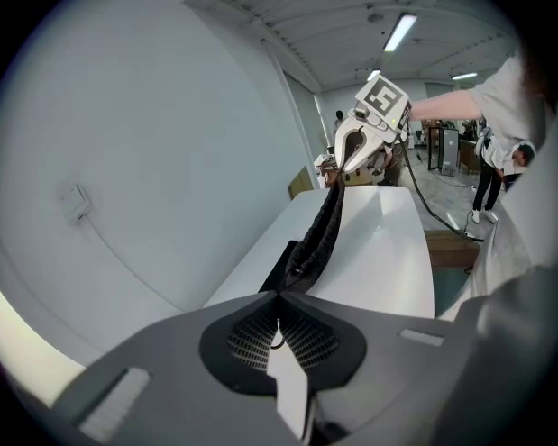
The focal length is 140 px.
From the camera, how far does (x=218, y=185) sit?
0.59 metres

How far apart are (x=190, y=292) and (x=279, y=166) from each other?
1040 mm

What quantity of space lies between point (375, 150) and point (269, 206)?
76.8 cm

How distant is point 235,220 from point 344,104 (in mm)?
5336

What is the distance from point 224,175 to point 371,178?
2333 mm

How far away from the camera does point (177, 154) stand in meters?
0.42

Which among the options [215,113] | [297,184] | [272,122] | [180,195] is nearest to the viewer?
[180,195]

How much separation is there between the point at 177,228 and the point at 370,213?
74.4 cm

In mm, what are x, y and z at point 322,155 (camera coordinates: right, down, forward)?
(1175, -1830, 3345)

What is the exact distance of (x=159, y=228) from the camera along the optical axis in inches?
14.70

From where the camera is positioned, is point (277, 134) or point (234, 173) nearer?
point (234, 173)

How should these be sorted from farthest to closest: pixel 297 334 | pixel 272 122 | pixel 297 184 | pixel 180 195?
pixel 297 184, pixel 272 122, pixel 180 195, pixel 297 334

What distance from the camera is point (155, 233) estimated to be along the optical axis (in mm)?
362

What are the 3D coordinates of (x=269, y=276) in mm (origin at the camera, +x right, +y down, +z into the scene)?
(-32, 173, 420)

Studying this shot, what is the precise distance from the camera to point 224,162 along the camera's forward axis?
614 mm

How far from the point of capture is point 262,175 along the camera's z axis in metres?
0.88

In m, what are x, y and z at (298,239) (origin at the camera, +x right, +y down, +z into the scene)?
(0.078, 0.064, 0.527)

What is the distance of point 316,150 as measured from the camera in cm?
300.6

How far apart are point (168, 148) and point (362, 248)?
30.26 inches

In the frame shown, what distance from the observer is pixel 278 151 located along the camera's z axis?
1064mm

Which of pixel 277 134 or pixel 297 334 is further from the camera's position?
pixel 277 134

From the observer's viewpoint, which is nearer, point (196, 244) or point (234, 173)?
point (196, 244)

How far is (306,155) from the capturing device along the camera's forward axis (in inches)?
67.52
